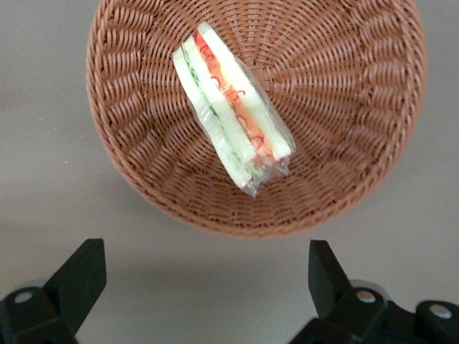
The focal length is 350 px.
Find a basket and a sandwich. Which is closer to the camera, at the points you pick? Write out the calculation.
Basket: at (368, 14), depth ≈ 30.5 cm
Sandwich: at (230, 113), depth ≈ 26.3 cm
Compare the depths: 26.3 < 30.5
Closer: sandwich
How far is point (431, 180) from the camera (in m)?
0.376
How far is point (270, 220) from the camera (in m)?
0.342
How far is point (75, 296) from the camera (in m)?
0.121
